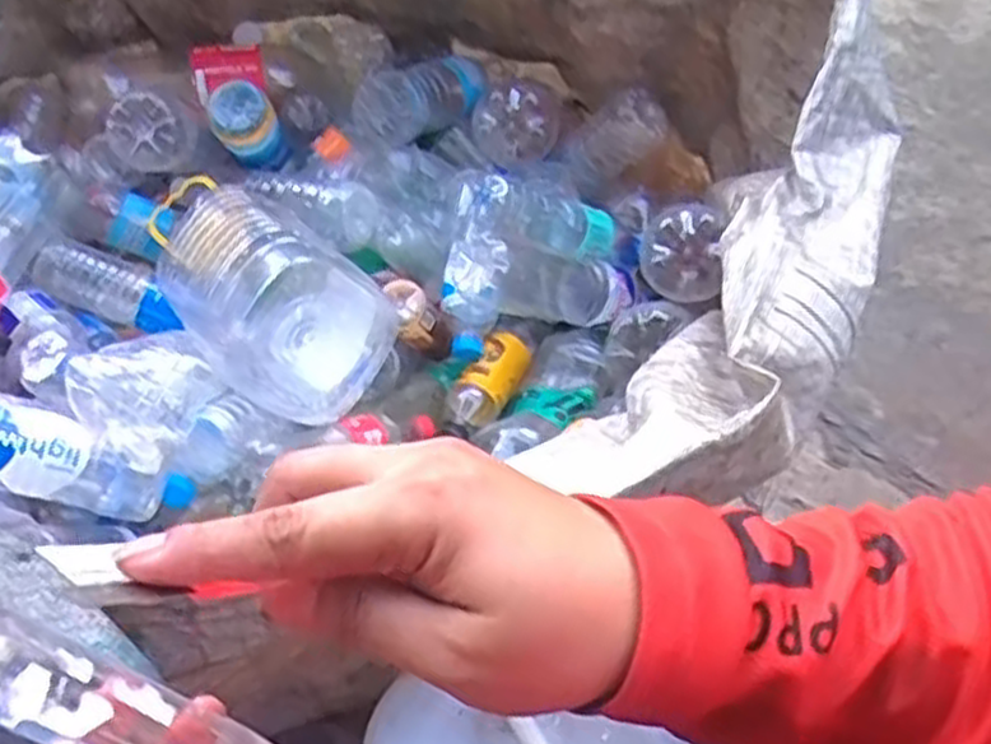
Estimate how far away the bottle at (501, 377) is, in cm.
100.3
